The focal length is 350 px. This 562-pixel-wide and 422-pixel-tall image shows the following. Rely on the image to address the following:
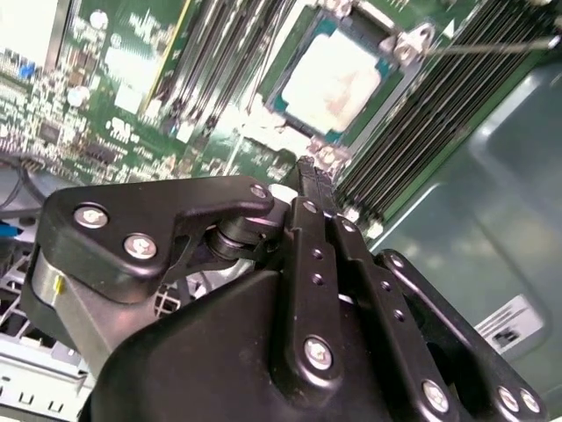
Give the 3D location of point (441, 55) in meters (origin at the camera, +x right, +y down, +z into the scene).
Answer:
(0.087, -0.083, 0.186)

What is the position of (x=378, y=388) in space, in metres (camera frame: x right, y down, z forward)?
(0.020, 0.036, 0.071)

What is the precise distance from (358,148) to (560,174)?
0.332 feet

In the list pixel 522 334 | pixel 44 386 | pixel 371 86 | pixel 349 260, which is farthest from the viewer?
pixel 44 386

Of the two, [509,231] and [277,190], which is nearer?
[277,190]

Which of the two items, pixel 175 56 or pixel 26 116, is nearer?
pixel 175 56

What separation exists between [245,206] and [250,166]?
0.122 meters

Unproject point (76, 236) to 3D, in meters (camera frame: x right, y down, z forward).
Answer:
(-0.038, 0.005, 0.065)

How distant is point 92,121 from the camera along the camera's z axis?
20.9 cm

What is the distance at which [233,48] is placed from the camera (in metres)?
0.184

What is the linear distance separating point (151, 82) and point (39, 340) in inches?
6.67

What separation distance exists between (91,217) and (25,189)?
20.8cm

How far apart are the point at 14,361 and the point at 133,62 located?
7.49 inches

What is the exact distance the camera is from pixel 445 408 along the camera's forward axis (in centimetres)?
6.3

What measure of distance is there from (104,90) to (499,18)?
0.216 meters

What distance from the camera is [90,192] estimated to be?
0.251ft

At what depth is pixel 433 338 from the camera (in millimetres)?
101

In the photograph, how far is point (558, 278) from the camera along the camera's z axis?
0.133 meters

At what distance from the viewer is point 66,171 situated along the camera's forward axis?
22.8 centimetres

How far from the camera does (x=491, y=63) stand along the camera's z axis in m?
0.187

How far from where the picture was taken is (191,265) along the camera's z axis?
10.3 centimetres

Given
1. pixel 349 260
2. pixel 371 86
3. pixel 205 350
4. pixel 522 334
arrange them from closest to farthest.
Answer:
pixel 205 350
pixel 349 260
pixel 522 334
pixel 371 86

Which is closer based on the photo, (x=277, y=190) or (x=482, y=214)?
(x=277, y=190)
